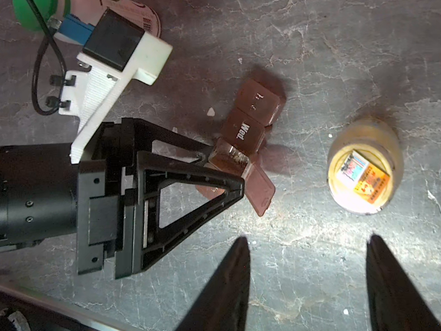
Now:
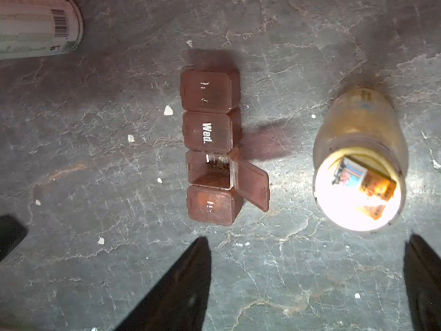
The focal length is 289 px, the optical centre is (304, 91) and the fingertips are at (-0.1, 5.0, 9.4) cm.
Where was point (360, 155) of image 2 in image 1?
[366, 151]
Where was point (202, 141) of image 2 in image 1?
[236, 136]
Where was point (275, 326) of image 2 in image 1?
out of view
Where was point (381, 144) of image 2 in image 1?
[382, 148]
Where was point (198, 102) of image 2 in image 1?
[247, 106]
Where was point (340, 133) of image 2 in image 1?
[351, 138]
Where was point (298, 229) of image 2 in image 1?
[301, 236]
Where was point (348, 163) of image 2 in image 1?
[355, 155]
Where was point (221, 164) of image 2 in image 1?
[240, 160]
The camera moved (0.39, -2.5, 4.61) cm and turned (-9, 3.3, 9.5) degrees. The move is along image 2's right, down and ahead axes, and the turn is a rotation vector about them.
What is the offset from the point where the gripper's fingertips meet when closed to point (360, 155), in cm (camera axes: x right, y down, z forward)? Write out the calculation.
Match in image 1: (366, 151)
Lens distortion: small
Corrected for the turn = (366, 151) rotated by (9, -3.3, -9.5) degrees = (353, 95)
Parallax in y = 95 - 155 = -60 px
Pixels from centre = 95 - 91 = 4 px
Depth = (focal length * move down - pixels from centre * move ahead) / parallax = (289 * (-2.5) - 4 * 4.61) / (-60) = (-722.5 - 18.44) / (-60) = -740.94 / (-60) = 12.3 cm
Right of the camera = (x - centre x) * depth / focal length = (360 - 304) * 12.3 / 289 = 2.4 cm
Down from the camera = (y - centre y) * depth / focal length = (155 - 91) * 12.3 / 289 = 2.7 cm
Offset = (right, down, depth) - fingertips = (2.4, 2.7, 12.3) - (-0.1, 5.0, 9.4) = (2.5, -2.3, 2.9) cm
Would closing now pinch that exact spot? no
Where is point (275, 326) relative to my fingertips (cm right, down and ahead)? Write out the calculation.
Match in image 1: out of view, so can't triangulate
Estimated depth ~ 26.5 cm
Right of the camera ~ -2.7 cm
Down from the camera ~ 20.2 cm
Offset = (right, down, depth) - fingertips = (-2.7, 20.2, 26.5) - (-0.1, 5.0, 9.4) = (-2.6, 15.2, 17.1) cm
Would closing now pinch that exact spot? no
